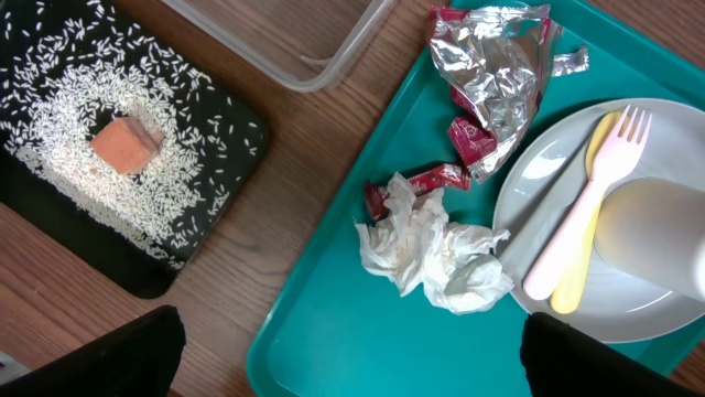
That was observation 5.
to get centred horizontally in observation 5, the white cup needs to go left.
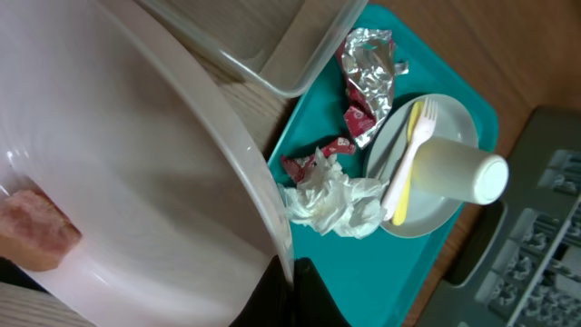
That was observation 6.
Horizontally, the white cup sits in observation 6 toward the right.
